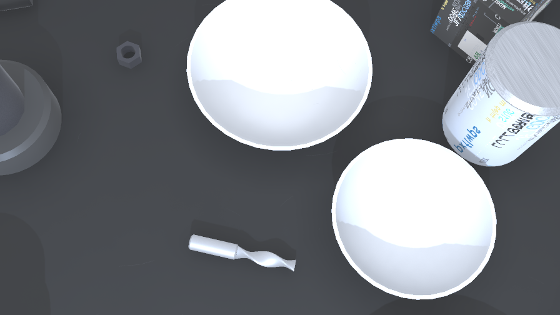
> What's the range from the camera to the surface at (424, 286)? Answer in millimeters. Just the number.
443
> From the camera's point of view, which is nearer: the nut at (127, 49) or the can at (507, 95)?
can
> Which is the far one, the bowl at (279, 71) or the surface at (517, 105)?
bowl at (279, 71)
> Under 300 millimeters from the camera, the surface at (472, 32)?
No
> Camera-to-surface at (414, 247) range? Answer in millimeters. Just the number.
466
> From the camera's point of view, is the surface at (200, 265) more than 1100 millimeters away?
No
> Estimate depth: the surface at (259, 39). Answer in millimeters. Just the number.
522
